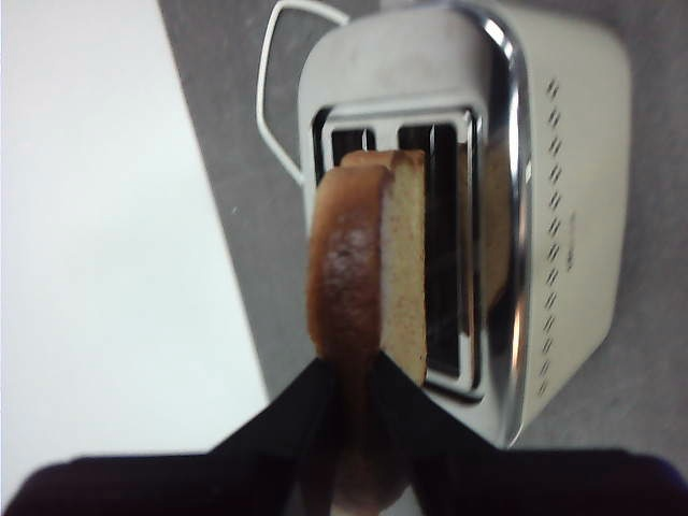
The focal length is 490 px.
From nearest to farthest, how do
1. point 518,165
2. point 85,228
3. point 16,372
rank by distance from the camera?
point 518,165 → point 16,372 → point 85,228

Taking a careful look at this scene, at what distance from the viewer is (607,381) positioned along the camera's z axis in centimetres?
40.5

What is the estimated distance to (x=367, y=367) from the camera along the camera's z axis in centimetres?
11.2

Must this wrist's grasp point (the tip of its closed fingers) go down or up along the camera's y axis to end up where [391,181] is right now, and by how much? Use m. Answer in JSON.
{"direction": "up", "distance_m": 0.046}

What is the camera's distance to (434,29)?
9.20 inches

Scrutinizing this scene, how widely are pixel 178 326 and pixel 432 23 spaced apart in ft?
1.868

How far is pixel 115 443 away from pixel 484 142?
1.989 feet

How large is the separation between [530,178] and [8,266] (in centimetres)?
57.3

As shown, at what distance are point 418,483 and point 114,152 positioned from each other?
2.214 ft

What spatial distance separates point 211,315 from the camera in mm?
717

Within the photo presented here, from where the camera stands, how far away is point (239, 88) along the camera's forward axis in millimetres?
627

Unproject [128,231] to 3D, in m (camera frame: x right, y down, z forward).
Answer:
(-0.294, -0.036, 0.644)

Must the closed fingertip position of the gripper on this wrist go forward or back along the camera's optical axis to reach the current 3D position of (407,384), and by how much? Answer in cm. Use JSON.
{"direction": "back", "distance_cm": 2.9}

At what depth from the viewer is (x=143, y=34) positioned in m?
0.672

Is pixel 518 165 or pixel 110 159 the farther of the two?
pixel 110 159

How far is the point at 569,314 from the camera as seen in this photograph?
29.2cm

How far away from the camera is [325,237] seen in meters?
0.110

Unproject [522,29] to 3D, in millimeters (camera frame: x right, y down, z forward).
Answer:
(79, -106, 226)

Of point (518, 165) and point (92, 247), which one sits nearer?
point (518, 165)

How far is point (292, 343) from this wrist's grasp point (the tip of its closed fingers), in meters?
0.590

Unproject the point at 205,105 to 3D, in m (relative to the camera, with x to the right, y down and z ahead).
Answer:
(-0.206, -0.216, 0.690)

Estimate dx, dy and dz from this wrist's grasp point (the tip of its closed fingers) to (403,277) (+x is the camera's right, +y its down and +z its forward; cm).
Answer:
(1.5, -2.1, 0.7)

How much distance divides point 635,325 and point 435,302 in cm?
20.3

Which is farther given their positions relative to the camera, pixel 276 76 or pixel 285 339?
pixel 285 339

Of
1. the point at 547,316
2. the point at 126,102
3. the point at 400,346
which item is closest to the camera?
the point at 400,346

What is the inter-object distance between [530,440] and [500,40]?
38.9 cm

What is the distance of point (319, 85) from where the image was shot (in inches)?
11.55
